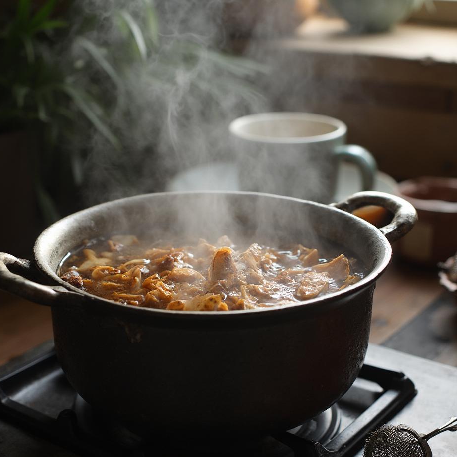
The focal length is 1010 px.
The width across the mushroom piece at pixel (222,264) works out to 1.9 cm.
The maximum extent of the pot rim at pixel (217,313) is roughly 21.4 cm.
